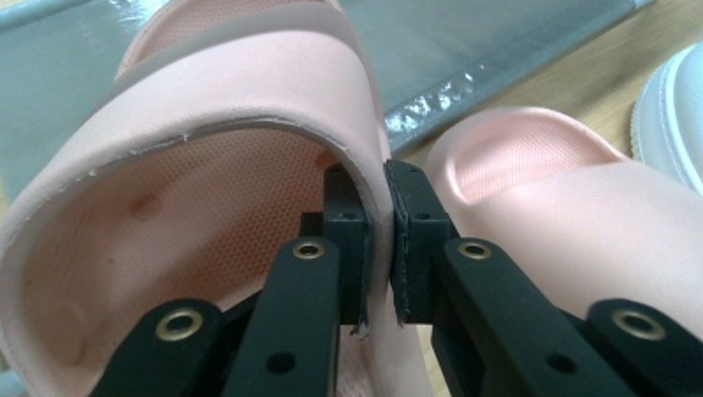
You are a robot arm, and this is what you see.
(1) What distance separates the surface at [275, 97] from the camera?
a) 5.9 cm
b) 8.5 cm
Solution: b
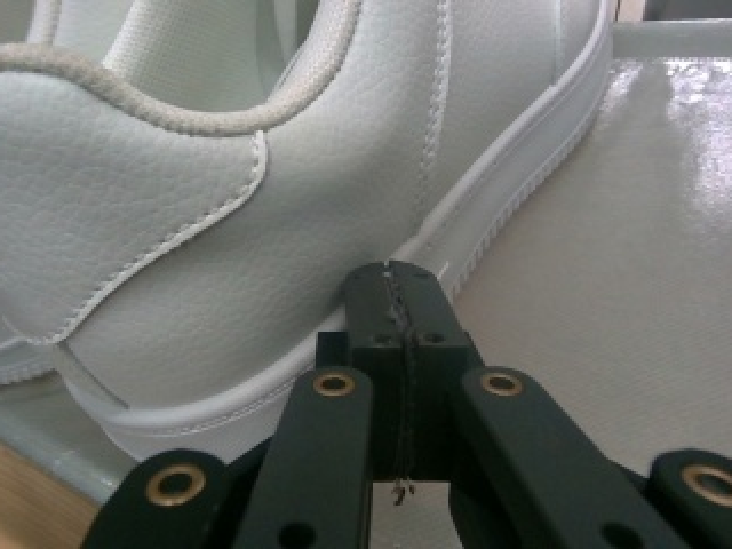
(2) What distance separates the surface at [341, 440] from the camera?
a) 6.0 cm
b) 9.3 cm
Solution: a
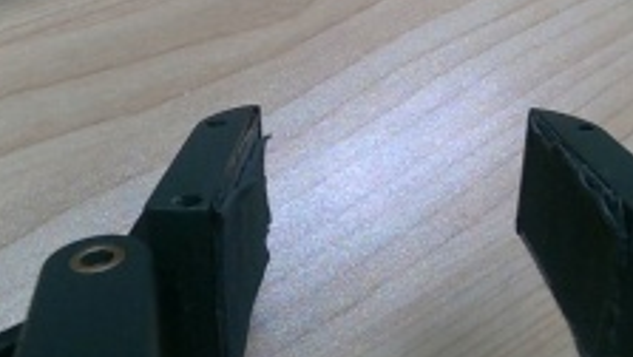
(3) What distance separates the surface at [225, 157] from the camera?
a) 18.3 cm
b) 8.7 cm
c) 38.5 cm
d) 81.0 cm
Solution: b
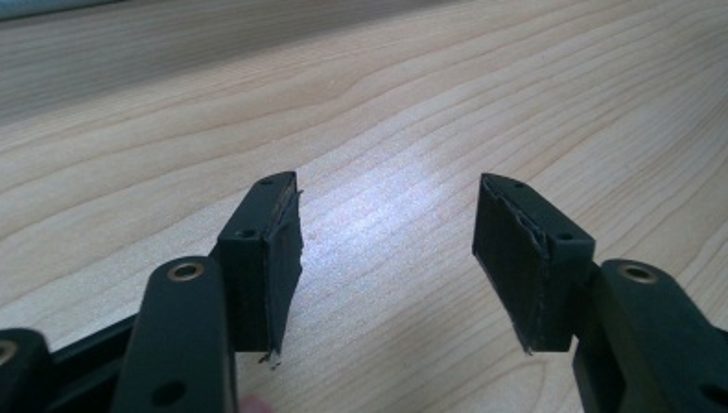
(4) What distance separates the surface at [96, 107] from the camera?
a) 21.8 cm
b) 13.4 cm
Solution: b
